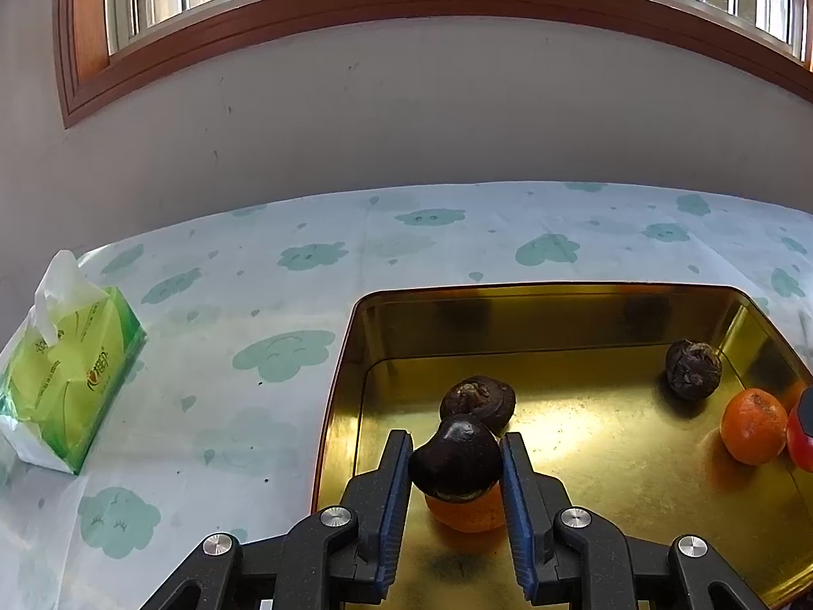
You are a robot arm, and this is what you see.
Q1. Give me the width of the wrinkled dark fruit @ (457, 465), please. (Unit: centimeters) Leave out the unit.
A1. 2.6

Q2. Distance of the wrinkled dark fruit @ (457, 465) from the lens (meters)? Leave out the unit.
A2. 0.106

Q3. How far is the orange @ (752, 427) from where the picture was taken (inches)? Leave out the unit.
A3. 6.0

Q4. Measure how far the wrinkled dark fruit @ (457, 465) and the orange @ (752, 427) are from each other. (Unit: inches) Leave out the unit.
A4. 6.1

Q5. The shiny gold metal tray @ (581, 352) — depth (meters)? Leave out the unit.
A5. 0.231

